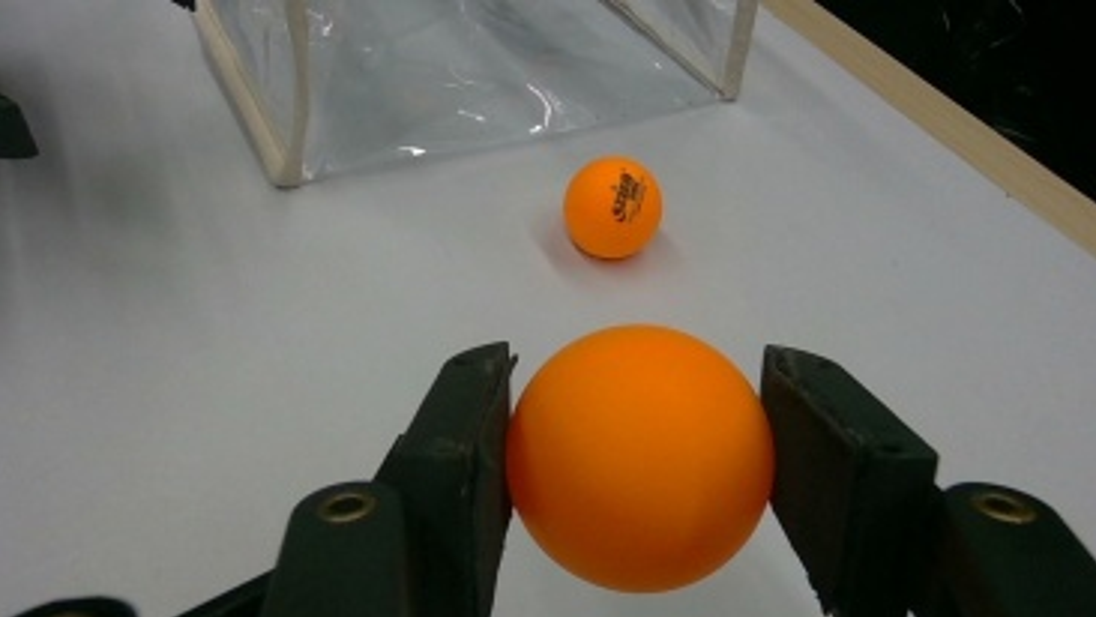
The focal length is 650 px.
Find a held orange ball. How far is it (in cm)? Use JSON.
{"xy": [639, 456], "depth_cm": 7.9}
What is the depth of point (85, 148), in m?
0.263
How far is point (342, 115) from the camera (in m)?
0.302
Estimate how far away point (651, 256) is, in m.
0.277
